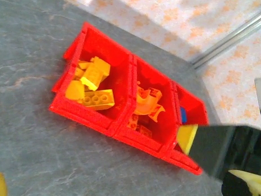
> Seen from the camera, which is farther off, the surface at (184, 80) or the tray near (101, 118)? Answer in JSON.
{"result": "surface at (184, 80)"}
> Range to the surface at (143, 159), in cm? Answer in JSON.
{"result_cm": 44.7}
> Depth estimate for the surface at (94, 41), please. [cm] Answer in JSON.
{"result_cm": 43.0}
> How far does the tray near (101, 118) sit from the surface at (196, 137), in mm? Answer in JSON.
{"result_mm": 170}
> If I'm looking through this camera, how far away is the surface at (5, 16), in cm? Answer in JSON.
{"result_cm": 38.9}
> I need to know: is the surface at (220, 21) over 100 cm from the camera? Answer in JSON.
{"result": false}
